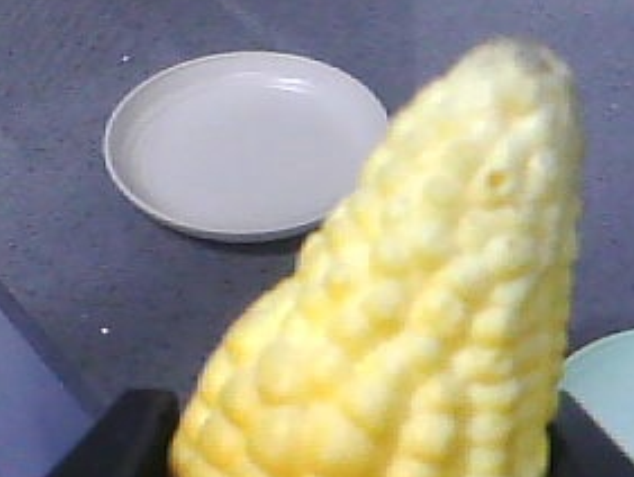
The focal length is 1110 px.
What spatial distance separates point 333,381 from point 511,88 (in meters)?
0.031

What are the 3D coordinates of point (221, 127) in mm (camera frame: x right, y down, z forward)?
(-70, -82, 812)

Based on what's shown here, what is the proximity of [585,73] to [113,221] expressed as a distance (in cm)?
38.5

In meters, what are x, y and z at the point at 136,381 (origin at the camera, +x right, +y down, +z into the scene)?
(-0.105, 0.083, 0.653)

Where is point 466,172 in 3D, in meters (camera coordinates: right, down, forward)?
(0.013, -0.006, 0.097)

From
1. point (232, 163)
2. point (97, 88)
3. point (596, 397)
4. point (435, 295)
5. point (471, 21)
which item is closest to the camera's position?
point (435, 295)

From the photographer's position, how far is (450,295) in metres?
0.096

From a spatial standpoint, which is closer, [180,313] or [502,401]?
[502,401]

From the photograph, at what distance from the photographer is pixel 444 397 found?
0.096 m

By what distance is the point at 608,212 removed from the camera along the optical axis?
75.2cm

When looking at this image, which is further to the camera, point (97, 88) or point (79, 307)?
point (97, 88)

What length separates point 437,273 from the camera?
97 millimetres

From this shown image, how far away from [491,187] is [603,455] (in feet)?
0.088

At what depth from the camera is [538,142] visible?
9.8cm

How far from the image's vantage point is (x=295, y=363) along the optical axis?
0.324ft

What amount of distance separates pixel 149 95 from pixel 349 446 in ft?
2.439

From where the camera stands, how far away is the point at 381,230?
3.91 inches

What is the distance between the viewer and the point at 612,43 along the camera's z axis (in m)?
0.902

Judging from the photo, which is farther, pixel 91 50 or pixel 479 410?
pixel 91 50

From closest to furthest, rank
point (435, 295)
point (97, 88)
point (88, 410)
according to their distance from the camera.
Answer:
point (435, 295)
point (88, 410)
point (97, 88)

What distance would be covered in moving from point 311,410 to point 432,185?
22mm

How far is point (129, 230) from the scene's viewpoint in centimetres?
74.3
